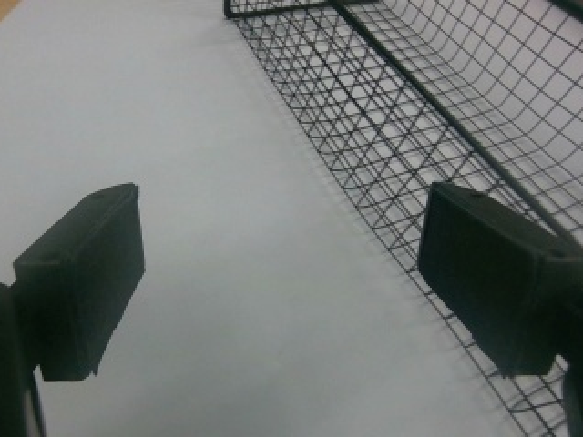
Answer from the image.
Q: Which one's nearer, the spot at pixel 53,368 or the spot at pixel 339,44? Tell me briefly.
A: That would be the spot at pixel 53,368.
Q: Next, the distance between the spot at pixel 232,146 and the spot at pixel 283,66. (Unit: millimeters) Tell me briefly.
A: 83mm
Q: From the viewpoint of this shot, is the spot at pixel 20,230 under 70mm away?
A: no
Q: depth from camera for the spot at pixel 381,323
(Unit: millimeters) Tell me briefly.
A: It's about 176mm away.
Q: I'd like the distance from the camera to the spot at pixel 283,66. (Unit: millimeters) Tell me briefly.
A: 269mm.
